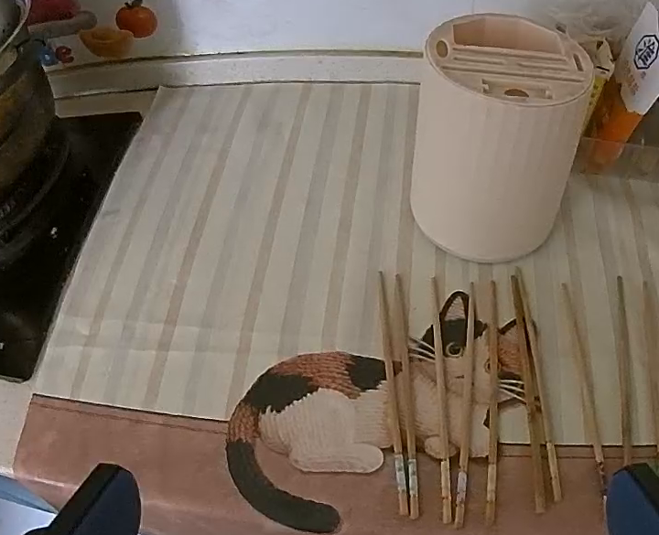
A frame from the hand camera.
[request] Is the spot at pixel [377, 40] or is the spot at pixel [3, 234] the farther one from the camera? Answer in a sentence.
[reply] In this photo, of the spot at pixel [377, 40] and the spot at pixel [3, 234], the more distant one is the spot at pixel [377, 40].
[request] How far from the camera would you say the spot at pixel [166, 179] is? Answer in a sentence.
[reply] The distance from the camera to the spot at pixel [166, 179] is 65.3 centimetres.
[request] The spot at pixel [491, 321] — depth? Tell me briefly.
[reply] The spot at pixel [491, 321] sits 50.5 centimetres from the camera.
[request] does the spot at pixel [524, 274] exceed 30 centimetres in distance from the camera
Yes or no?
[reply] Yes.
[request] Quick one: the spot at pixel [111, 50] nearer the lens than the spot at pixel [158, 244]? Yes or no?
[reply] No.
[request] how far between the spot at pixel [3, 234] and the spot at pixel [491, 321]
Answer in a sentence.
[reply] A string stretched from the spot at pixel [3, 234] to the spot at pixel [491, 321] would measure 54.6 centimetres.
